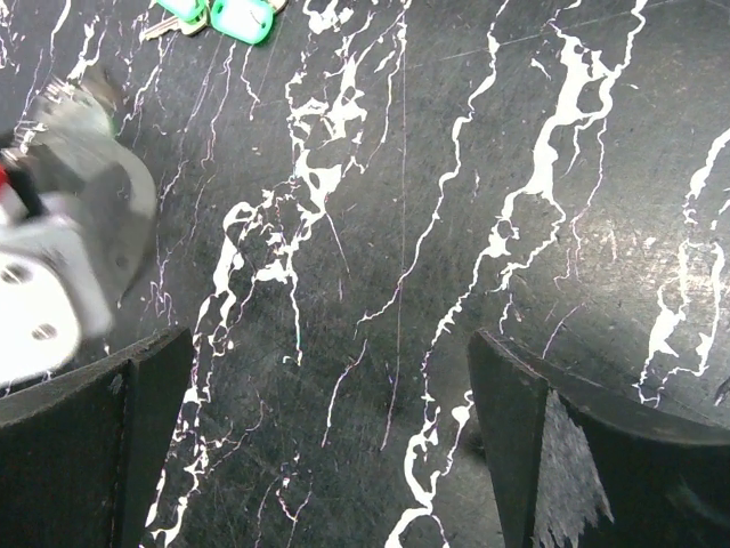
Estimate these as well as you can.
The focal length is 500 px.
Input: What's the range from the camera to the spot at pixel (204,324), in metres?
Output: 0.264 metres
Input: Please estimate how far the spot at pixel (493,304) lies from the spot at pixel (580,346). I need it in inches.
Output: 1.4 inches
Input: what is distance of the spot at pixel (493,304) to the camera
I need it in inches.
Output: 7.8 inches
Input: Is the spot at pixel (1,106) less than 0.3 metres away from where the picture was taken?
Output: no
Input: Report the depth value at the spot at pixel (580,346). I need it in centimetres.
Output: 18.3 centimetres
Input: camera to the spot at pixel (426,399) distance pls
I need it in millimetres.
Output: 207 millimetres
